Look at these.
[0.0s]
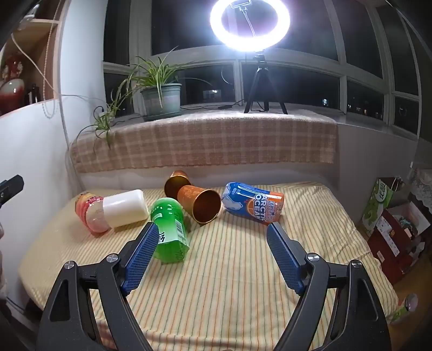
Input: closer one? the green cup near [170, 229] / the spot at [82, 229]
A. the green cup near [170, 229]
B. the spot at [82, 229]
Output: A
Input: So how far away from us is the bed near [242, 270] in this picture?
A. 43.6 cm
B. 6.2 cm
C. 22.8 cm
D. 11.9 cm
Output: C
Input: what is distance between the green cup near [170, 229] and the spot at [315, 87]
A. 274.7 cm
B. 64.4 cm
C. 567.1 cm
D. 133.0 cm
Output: D
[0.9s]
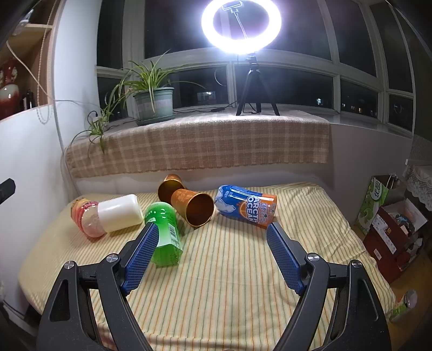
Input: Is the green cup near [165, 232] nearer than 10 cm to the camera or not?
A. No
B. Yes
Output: A
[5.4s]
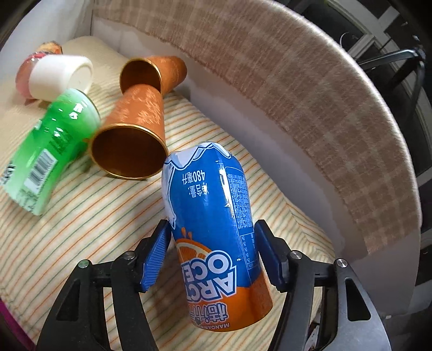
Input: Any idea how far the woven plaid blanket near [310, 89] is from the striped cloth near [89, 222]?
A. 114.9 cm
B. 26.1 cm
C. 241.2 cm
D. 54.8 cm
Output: B
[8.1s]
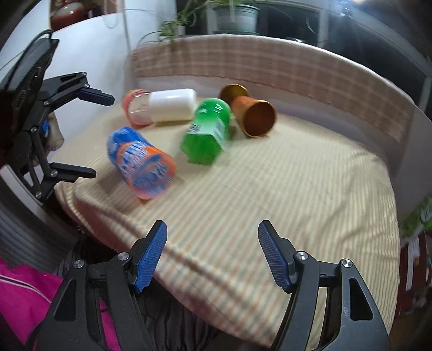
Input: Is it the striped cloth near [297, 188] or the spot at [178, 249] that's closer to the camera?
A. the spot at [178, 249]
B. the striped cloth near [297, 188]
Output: A
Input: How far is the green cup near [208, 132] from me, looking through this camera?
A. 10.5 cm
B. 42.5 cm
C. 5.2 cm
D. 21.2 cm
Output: D
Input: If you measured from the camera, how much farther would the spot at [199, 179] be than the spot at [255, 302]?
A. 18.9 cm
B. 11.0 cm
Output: B
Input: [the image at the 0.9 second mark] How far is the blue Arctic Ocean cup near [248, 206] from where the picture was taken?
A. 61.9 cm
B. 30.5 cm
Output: B
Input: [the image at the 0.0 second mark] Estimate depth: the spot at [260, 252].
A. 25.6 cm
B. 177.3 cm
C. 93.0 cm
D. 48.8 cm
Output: A
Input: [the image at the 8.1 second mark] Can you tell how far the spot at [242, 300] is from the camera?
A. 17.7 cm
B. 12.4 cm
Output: B
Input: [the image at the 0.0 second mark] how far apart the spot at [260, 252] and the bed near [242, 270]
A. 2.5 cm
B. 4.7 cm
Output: B
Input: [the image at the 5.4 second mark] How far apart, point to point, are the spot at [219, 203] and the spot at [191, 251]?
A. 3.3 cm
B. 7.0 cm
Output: A
